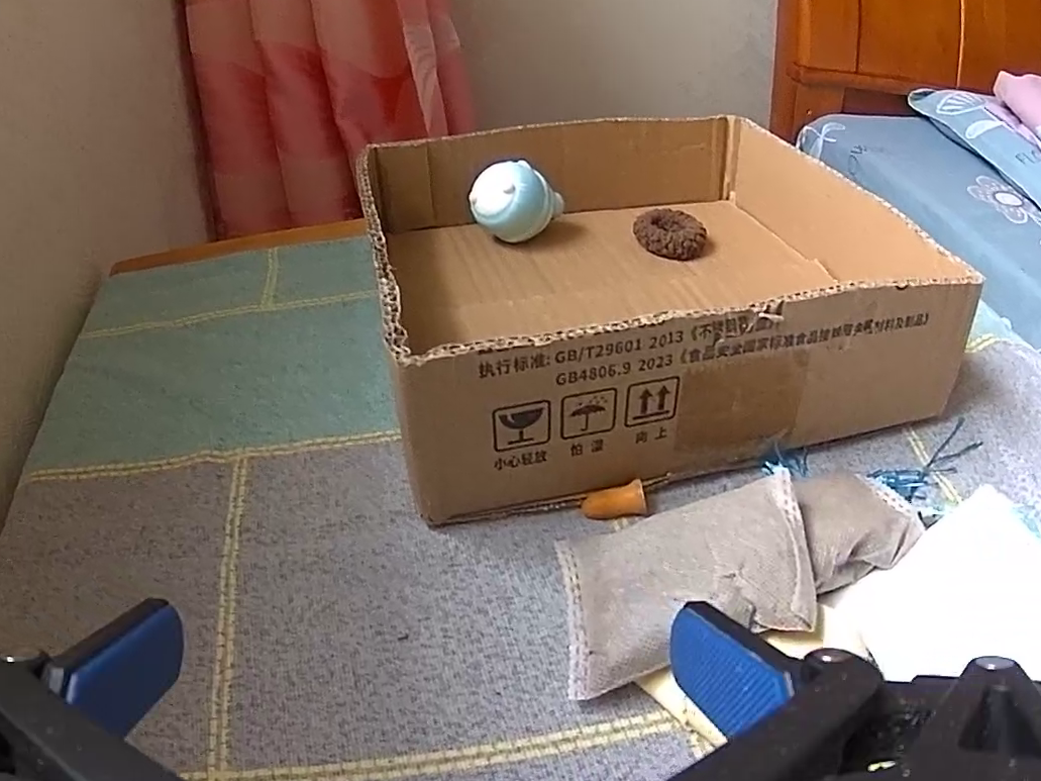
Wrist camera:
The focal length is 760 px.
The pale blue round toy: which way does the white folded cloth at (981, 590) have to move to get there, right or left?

Left

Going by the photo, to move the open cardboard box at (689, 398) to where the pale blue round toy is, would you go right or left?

Left

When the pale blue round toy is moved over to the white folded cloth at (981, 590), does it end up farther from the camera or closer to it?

Closer

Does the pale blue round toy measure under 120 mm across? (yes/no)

Yes

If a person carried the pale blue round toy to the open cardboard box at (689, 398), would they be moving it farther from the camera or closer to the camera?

Closer

